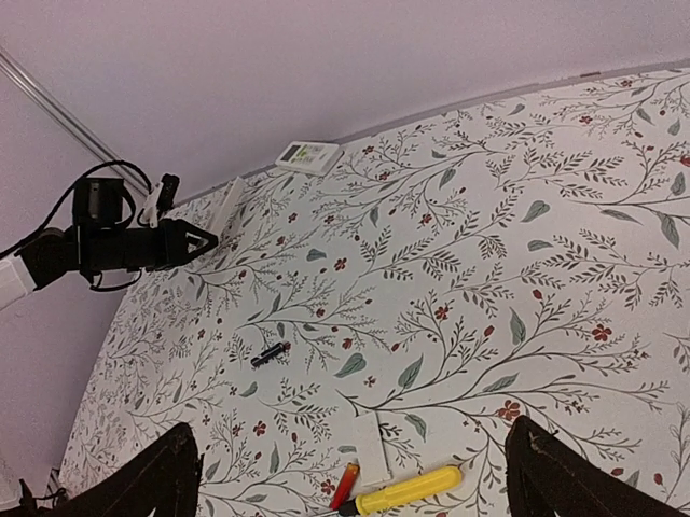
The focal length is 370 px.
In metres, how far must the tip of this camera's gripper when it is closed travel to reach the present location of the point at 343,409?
0.232

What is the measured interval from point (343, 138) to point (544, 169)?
36.0 cm

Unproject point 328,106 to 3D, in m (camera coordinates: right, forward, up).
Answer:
(-0.030, 0.557, 0.241)

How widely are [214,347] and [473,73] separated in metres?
0.513

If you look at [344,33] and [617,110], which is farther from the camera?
[344,33]

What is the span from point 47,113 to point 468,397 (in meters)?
1.000

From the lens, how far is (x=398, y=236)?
0.390 m

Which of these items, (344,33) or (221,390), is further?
(344,33)

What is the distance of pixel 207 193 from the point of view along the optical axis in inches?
31.01

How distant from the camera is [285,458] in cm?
30.9

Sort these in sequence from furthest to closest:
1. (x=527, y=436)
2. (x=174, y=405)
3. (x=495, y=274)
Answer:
(x=174, y=405)
(x=495, y=274)
(x=527, y=436)

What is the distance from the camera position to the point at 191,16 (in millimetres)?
445

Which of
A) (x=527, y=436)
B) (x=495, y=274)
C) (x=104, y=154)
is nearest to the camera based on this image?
(x=527, y=436)

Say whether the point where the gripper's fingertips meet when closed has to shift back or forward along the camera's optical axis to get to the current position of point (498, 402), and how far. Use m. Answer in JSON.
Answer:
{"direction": "forward", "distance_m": 0.149}

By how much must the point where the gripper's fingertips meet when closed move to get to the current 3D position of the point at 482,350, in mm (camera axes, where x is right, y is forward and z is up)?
(106, 180, -22)

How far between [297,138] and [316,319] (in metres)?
0.374

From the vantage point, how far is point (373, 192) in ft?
1.491

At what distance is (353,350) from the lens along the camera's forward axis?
34.0cm

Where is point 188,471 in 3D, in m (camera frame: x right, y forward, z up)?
(-0.044, 0.084, -0.060)

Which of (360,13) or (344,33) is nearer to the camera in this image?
(360,13)

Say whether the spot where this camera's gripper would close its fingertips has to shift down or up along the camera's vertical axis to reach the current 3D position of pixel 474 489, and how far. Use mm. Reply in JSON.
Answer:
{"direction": "down", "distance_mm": 113}

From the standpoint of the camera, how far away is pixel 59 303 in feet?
2.095

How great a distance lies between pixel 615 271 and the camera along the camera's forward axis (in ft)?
0.788

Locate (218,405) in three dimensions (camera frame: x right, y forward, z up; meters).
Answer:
(-0.151, 0.392, -0.176)

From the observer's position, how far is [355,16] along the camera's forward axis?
41.4cm

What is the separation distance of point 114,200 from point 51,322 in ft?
1.497

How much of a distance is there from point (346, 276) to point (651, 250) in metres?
0.303
